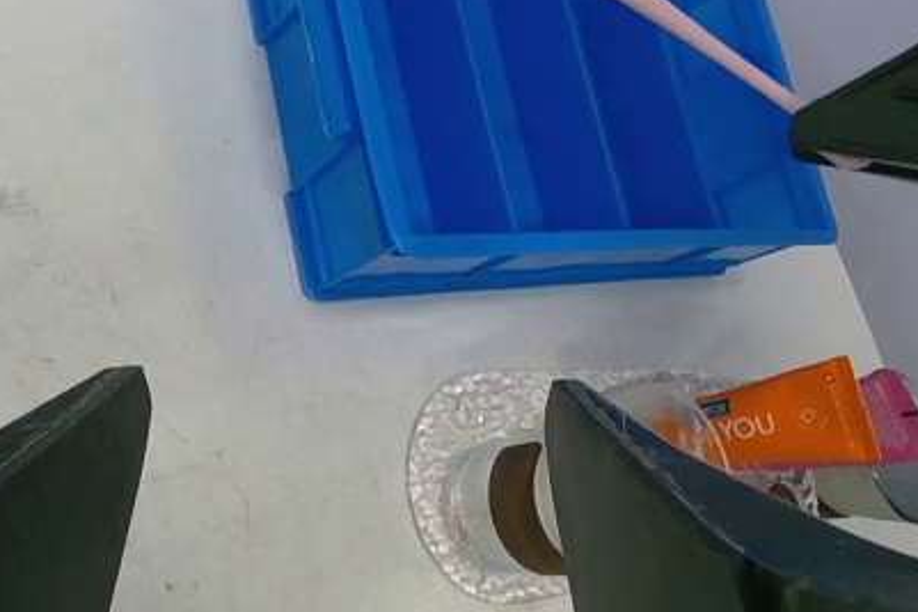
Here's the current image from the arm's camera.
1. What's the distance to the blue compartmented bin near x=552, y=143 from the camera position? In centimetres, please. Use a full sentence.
The z-distance from the camera to the blue compartmented bin near x=552, y=143 is 51.8 centimetres.
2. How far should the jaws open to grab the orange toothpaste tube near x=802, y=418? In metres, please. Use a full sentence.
The width of the orange toothpaste tube near x=802, y=418 is 0.039 metres.
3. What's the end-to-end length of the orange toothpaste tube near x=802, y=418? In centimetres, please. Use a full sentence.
The true length of the orange toothpaste tube near x=802, y=418, not its pixel size, is 6.5 centimetres.
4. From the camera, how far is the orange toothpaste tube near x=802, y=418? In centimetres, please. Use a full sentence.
In camera coordinates, the orange toothpaste tube near x=802, y=418 has a depth of 39.5 centimetres.
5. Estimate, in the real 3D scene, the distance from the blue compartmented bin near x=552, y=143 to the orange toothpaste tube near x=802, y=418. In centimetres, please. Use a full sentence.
The Euclidean distance from the blue compartmented bin near x=552, y=143 to the orange toothpaste tube near x=802, y=418 measures 20.6 centimetres.
